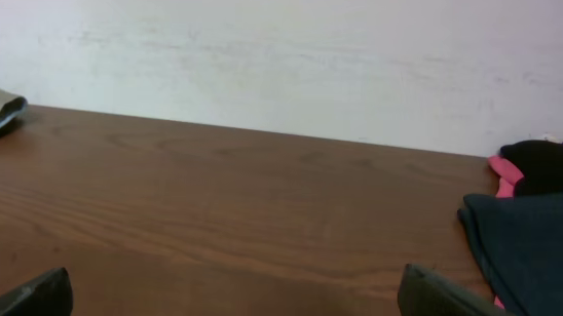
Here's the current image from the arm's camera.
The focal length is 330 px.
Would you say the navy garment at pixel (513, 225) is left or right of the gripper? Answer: right
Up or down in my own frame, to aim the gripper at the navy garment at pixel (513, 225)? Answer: down
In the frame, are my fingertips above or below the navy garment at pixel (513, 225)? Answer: below
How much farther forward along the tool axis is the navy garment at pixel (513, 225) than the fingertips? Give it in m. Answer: 0.235 m
